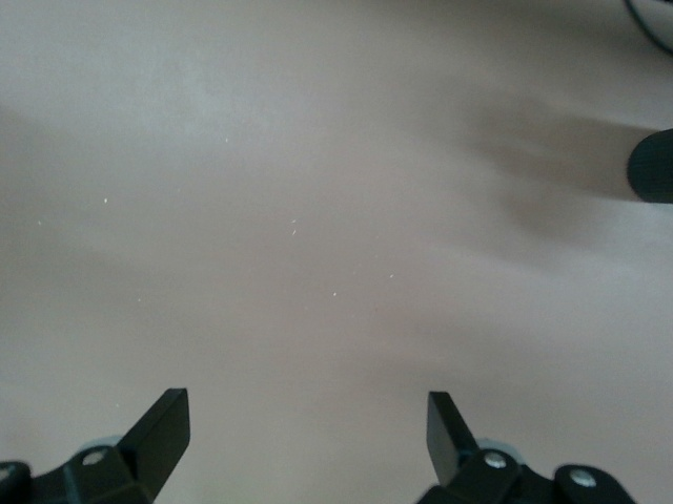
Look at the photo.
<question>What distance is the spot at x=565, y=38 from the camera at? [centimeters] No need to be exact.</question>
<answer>52 cm</answer>
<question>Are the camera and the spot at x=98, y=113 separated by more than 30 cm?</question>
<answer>Yes</answer>
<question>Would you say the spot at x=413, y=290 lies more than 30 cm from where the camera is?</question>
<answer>Yes</answer>
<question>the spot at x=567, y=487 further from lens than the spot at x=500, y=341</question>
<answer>No</answer>
